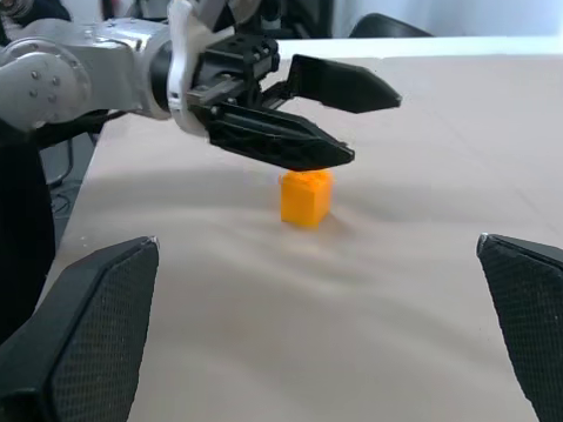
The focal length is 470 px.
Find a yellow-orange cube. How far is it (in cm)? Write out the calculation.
Position in the image: (305, 196)
Opposite edges: (279, 200), (330, 198)
Apparent span = √((330 - 279)² + (200 - 198)²) = 51 px
Real span ≈ 3.9 cm
Distance = focal length · real span / apparent span = 470 · 3.9 / 51 = 35.9 cm
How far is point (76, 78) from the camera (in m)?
0.28
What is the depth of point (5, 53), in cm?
28.1
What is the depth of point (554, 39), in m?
0.83
